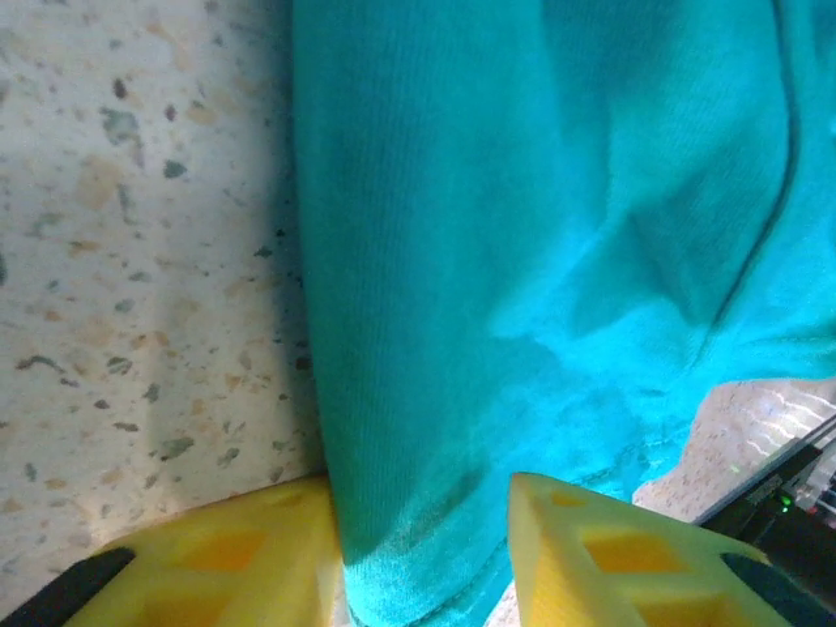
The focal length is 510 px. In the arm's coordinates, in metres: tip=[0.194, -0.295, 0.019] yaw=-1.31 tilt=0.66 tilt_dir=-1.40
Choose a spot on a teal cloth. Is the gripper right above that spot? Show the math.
Teal cloth: pixel (567, 201)
Going straight down, the gripper lands at: (424, 499)
Gap right in the picture ≈ 0.033 m
Gap up in the picture ≈ 0.049 m
Picture right, in the arm's axes = (cos(yaw), sin(yaw)) = (cos(-1.31), sin(-1.31)) = (0.258, -0.966)
Picture up, in the arm's axes = (-sin(yaw), cos(yaw)) = (0.966, 0.258)
Move = gap right × picture right + gap up × picture up = 0.033 × (0.258, -0.966) + 0.049 × (0.966, 0.258) = (0.056, -0.019) m
Target = tip + move = (0.194, -0.295) + (0.056, -0.019) = (0.250, -0.314) m
Length of the move = √(0.056² + (-0.019)²) = 0.059 m
Lined up (within 0.02 m)? 0.059 ≥ 0.02, so no
